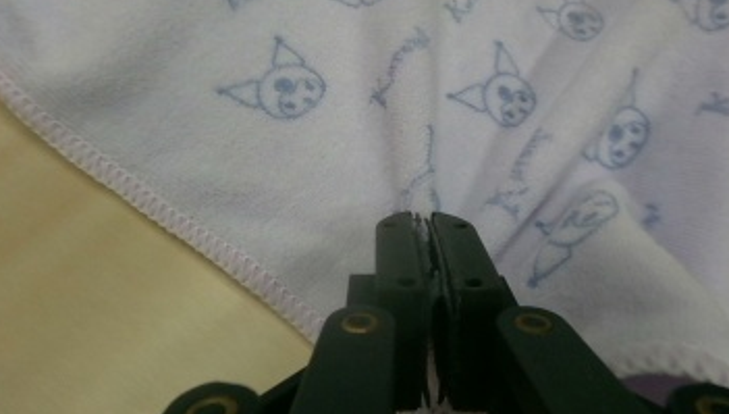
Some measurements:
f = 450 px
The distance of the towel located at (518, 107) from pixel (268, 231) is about 10.7 cm.
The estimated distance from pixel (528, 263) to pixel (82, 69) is 13.9 cm.
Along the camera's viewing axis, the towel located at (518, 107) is 16.9 cm out.
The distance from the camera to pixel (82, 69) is 12.6 cm.
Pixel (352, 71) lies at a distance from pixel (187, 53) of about 5.4 cm.
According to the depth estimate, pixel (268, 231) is 11.6 cm from the camera.
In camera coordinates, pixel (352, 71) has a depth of 15.9 cm.
